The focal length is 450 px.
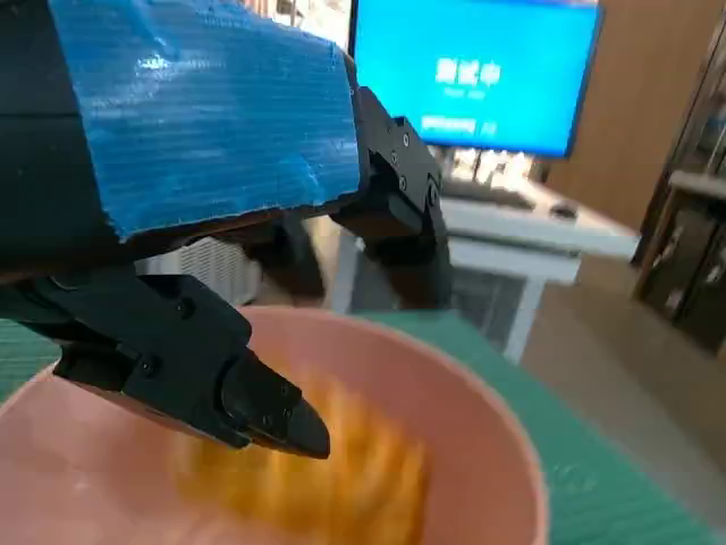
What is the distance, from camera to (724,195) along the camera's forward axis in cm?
247.2

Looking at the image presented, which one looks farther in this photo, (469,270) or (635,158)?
(635,158)

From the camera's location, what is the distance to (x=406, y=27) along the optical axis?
41.34 inches

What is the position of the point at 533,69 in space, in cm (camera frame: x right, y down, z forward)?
(41.6, -49.7, 106.7)

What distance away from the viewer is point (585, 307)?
8.927ft

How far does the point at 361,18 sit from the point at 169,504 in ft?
3.65

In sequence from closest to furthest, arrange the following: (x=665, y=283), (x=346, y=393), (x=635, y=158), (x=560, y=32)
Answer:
(x=346, y=393)
(x=560, y=32)
(x=665, y=283)
(x=635, y=158)

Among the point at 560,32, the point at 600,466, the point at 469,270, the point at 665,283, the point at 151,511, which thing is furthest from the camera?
the point at 665,283

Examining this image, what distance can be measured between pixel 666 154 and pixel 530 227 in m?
3.19

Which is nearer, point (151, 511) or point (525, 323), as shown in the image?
point (151, 511)

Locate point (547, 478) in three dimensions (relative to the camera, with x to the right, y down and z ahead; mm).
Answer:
(121, 132, 286)

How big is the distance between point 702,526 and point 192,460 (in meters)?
0.30

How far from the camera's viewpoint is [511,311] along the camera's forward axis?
1393mm

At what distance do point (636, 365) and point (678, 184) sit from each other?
1.40 metres

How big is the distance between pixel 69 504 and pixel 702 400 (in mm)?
2367

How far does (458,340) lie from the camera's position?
0.47 metres

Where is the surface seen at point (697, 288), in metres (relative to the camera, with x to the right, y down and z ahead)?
(1.837, 0.074, 2.412)

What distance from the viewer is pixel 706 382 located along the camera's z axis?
2035 millimetres

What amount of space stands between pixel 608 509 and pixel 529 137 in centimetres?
101.7

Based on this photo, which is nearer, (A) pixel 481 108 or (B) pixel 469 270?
(A) pixel 481 108

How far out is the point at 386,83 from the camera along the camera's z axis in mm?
1092

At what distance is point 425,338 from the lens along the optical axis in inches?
18.02

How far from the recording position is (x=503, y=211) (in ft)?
3.42
